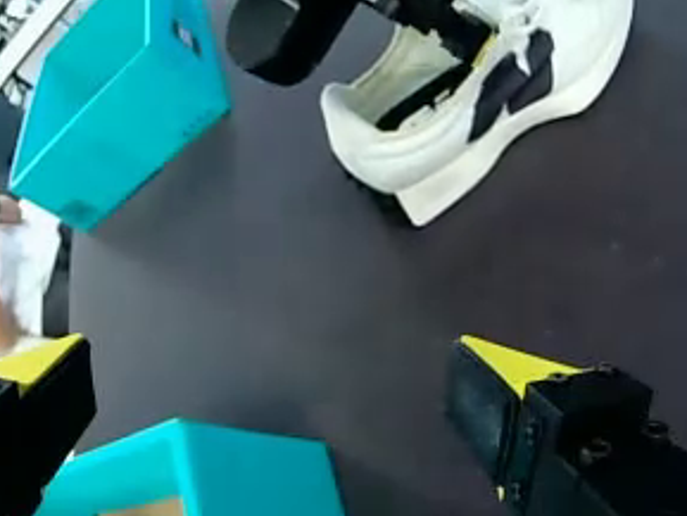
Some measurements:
[request] How far into the scene is the point at (134, 13), counting from the camera?
[reply] Maybe 758 mm.
[request] How much is the distance from the point at (96, 229) to the point at (188, 281)?
[reply] It's about 249 mm.
[request] how far away is the point at (505, 398) from the camera in this shot
[reply] That's 86 mm.
[request] The point at (188, 281) is how far from the camera?
[reply] 511 mm or so.
[request] Please compare the point at (241, 48) and the point at (452, 150) and say which is nearer to the camera.
[reply] Closer: the point at (241, 48)
[request] Looking at this photo, is the point at (96, 229) farther from the camera than the point at (215, 260)? True or false?
[reply] true
[request] how far is the point at (505, 398) from the point at (134, 13) in real life
[reply] ~902 mm
